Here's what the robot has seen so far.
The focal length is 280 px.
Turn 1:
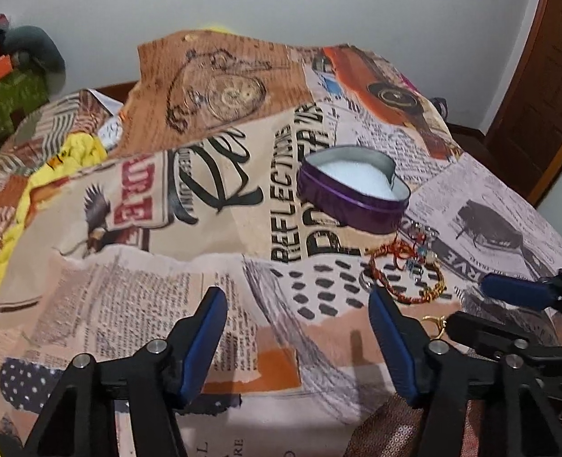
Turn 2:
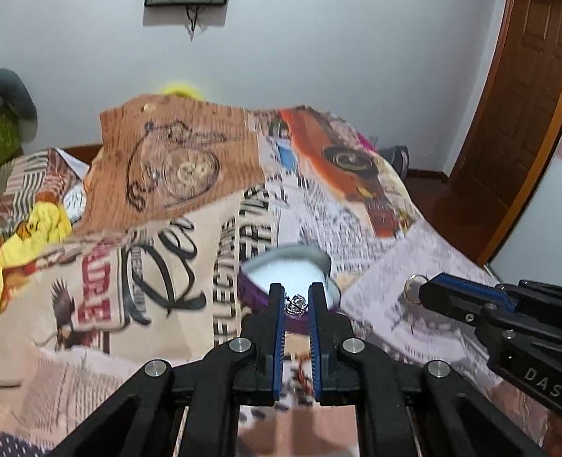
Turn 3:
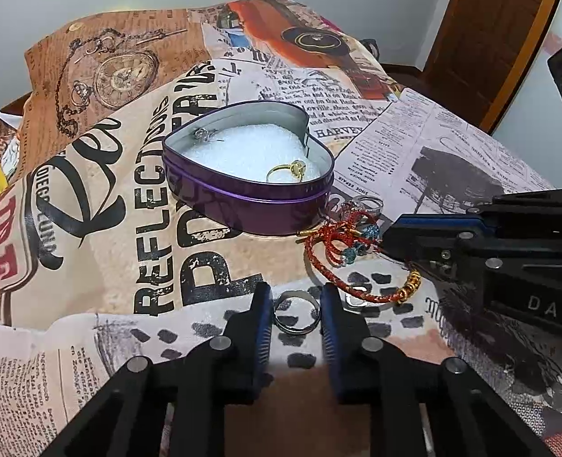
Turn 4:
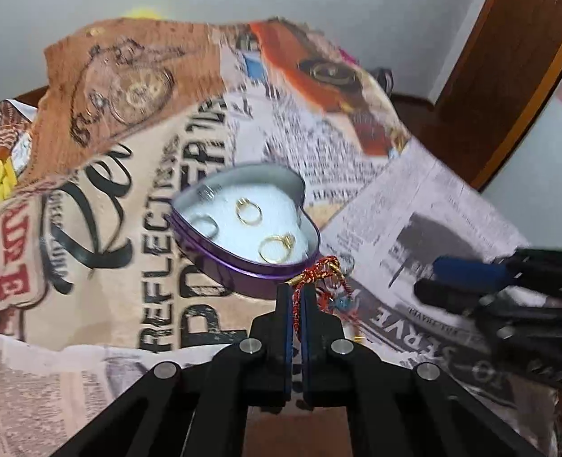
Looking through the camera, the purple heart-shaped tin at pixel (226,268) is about 16 centimeters away.
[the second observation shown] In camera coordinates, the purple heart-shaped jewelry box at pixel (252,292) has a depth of 25 centimeters.
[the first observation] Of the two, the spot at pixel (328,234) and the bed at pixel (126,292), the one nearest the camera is the bed at pixel (126,292).
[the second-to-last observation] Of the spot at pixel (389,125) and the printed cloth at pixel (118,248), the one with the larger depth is the spot at pixel (389,125).
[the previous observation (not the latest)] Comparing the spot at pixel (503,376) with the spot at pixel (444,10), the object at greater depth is the spot at pixel (444,10).
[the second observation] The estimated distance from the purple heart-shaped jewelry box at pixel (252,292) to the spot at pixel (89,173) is 57 centimeters.
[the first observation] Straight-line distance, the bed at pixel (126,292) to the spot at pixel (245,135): 26 centimeters.
